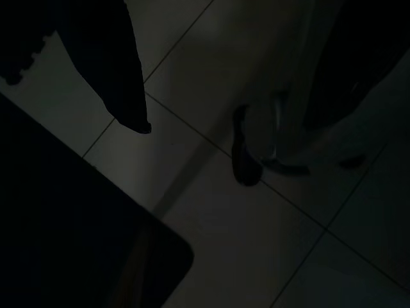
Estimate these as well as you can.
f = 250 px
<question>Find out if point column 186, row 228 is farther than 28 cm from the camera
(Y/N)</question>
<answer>Y</answer>
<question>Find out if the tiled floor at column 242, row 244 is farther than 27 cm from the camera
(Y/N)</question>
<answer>Y</answer>
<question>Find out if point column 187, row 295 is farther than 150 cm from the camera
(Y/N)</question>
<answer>N</answer>
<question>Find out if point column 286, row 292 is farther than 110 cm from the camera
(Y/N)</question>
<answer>N</answer>
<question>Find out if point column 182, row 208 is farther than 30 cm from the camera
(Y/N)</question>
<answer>Y</answer>
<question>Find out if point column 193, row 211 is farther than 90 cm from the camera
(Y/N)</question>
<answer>N</answer>
